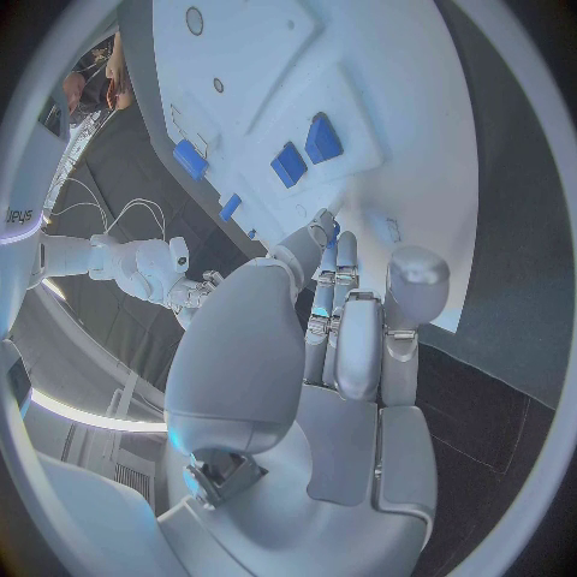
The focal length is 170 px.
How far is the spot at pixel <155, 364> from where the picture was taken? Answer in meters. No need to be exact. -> 1.05
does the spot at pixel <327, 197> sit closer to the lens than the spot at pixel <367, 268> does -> Yes
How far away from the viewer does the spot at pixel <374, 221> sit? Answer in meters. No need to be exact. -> 0.12
